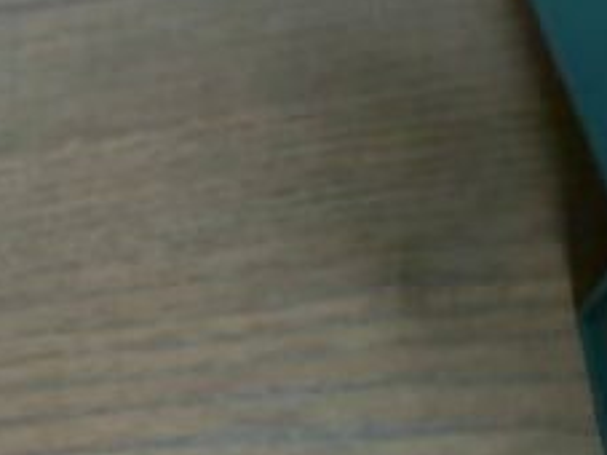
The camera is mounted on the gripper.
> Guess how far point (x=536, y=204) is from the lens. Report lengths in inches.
11.3
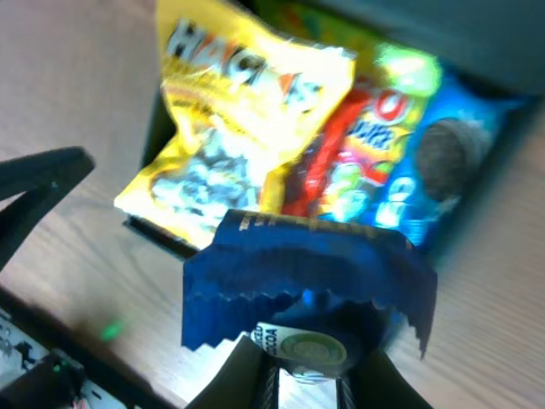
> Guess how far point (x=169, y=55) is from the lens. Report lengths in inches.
8.1
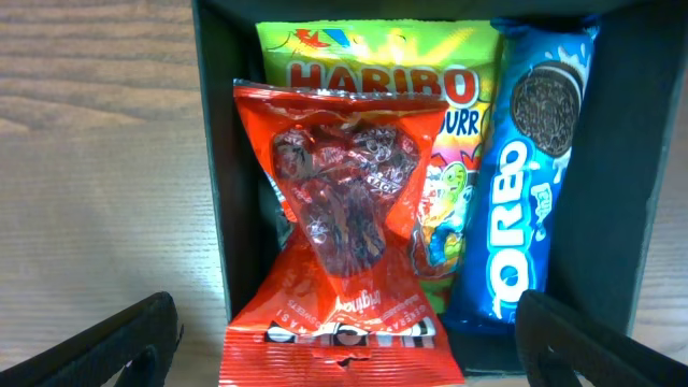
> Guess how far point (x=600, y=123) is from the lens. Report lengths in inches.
6.9
